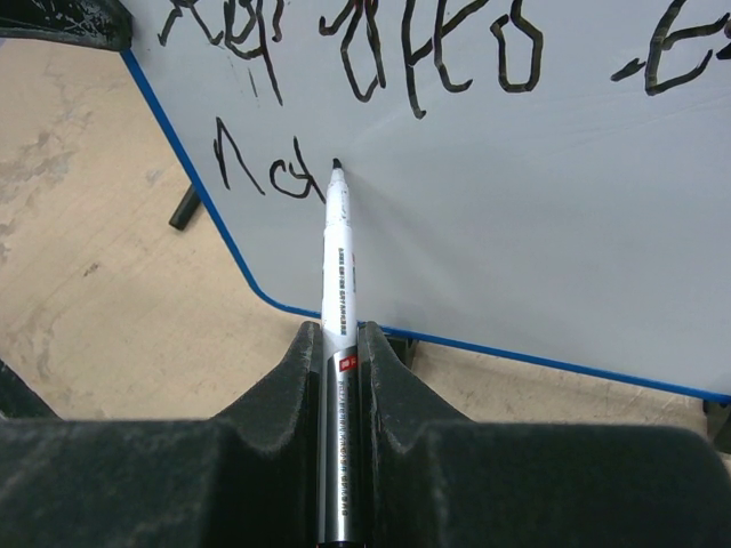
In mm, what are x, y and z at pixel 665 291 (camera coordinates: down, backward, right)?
(6, -178, 106)

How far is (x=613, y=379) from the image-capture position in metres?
0.230

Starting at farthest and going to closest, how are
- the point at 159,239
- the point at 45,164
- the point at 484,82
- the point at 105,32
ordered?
the point at 45,164, the point at 159,239, the point at 105,32, the point at 484,82

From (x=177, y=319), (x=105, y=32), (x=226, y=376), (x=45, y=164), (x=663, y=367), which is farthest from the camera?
(x=45, y=164)

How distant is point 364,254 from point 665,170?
0.387 feet

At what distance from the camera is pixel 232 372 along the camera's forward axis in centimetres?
30.2

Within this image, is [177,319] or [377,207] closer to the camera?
[377,207]

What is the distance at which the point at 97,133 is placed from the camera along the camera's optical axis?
1.425ft

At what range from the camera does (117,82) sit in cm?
45.7

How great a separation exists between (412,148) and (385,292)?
0.088m

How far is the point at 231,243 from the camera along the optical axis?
254 mm

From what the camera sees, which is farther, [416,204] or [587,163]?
[416,204]

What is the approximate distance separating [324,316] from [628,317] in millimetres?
125

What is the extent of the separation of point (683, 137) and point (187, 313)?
0.289 metres

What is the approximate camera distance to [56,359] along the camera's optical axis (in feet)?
1.128

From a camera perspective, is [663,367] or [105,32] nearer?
[105,32]

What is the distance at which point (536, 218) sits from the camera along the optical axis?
0.566 feet

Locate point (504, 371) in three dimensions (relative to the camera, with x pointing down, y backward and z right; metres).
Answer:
(0.051, -0.260, 0.072)

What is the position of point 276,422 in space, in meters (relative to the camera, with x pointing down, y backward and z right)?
(0.024, -0.081, -0.015)

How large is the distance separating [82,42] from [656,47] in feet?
0.565

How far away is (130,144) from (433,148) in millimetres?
343

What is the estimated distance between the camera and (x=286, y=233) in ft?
0.757

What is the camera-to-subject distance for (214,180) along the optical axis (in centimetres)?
21.8
